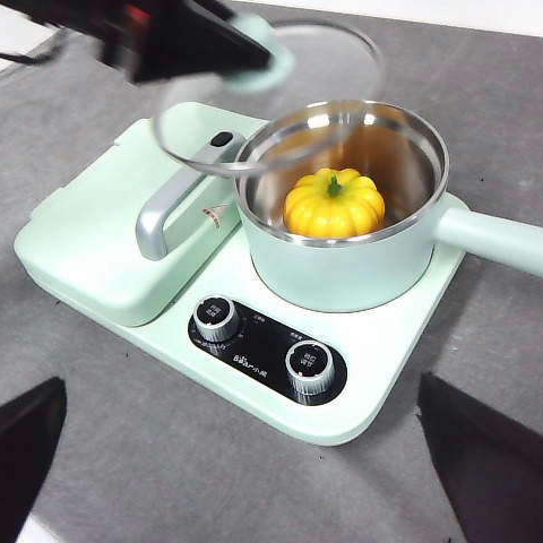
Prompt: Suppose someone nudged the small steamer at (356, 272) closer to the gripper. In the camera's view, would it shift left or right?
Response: left

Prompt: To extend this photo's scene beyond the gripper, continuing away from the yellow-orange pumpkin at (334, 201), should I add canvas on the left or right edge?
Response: left

